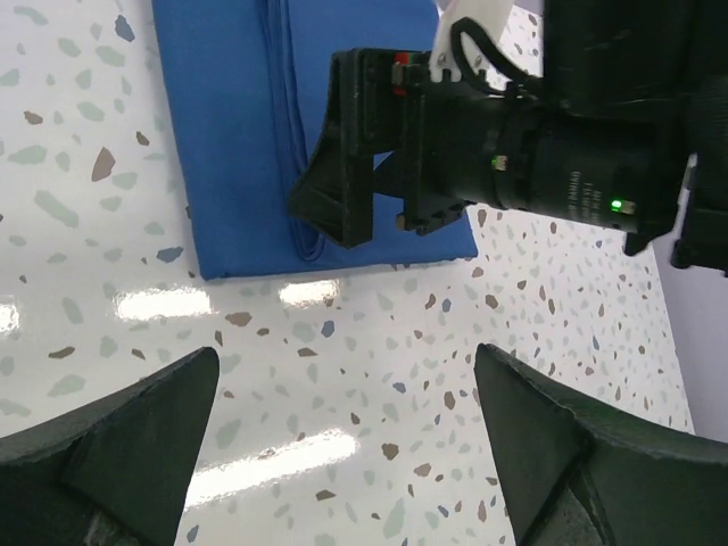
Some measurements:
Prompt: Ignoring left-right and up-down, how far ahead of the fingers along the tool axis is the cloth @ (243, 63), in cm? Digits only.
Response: 29

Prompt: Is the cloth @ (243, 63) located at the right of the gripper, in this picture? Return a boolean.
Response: false

